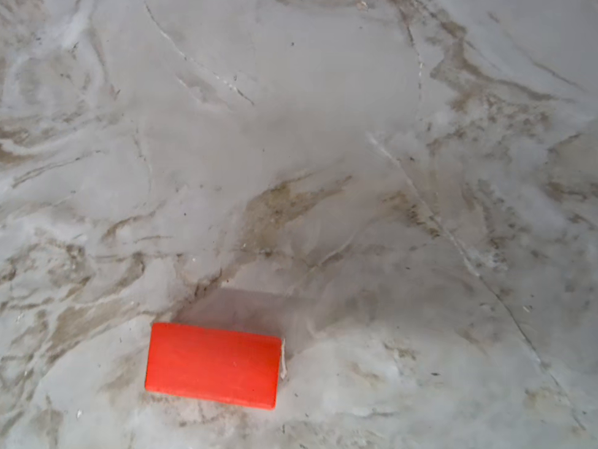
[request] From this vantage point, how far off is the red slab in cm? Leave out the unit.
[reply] 18.3
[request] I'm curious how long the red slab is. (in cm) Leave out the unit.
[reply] 6.0
